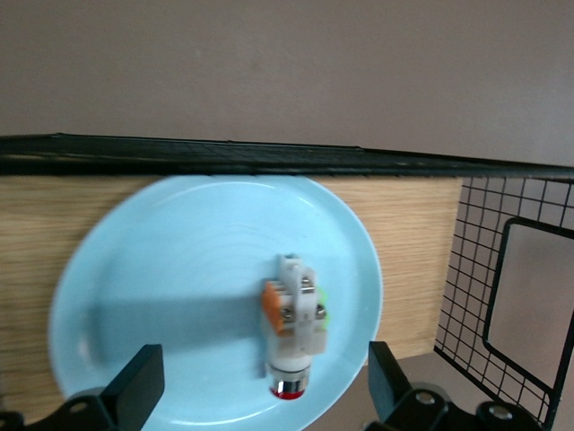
real length of the red button near column 294, row 323 ... 96mm
width of the red button near column 294, row 323 in scene ... 41mm
direct distance the plate near column 171, row 269–the red button near column 294, row 323 ... 81mm
viewer distance to the plate near column 171, row 269 ... 200mm
